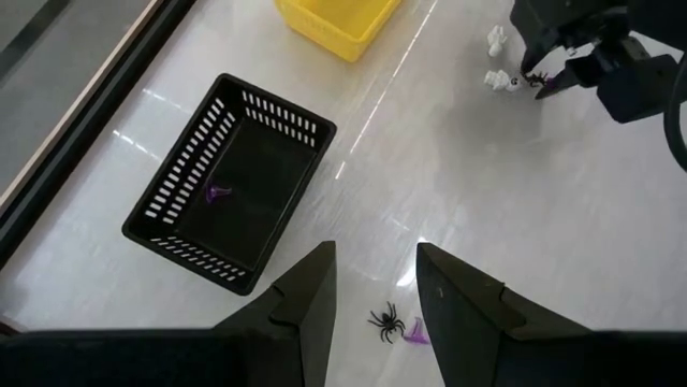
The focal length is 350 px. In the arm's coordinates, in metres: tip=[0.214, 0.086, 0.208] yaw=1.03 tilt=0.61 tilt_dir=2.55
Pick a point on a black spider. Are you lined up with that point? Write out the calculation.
Black spider: at (388, 323)
Where the gripper would land if lowered straight down: (350, 280)
Offset right in the image ≈ 0.034 m
Offset up in the image ≈ -0.037 m
Image right, in the arm's axes = (cos(yaw), sin(yaw)) = (cos(1.03), sin(1.03)) = (0.515, 0.857)
Image up, in the arm's axes = (-sin(yaw), cos(yaw)) = (-0.857, 0.515)
Move = offset right × image right + offset up × image up = 0.034 × (0.515, 0.857) + (-0.037) × (-0.857, 0.515) = (0.049, 0.010) m
New position = tip + move = (0.214, 0.086) + (0.049, 0.010) = (0.263, 0.096) m
Length of the move = √(0.049² + 0.010²) = 0.050 m
Lined up (within 0.02 m)? 0.050 ≥ 0.02, so no
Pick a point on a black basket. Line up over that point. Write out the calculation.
Black basket: at (216, 205)
Where the gripper would land if lowered straight down: (350, 280)
Offset right in the image ≈ -0.124 m
Offset up in the image ≈ 0.067 m
Image right, in the arm's axes = (cos(yaw), sin(yaw)) = (cos(1.03), sin(1.03)) = (0.515, 0.857)
Image up, in the arm's axes = (-sin(yaw), cos(yaw)) = (-0.857, 0.515)
Move = offset right × image right + offset up × image up = -0.124 × (0.515, 0.857) + 0.067 × (-0.857, 0.515) = (-0.121, -0.072) m
New position = tip + move = (0.214, 0.086) + (-0.121, -0.072) = (0.093, 0.014) m
Length of the move = √((-0.121)² + (-0.072)²) = 0.141 m
Lined up before moving (within 0.02 m)? 0.141 ≥ 0.02, so no
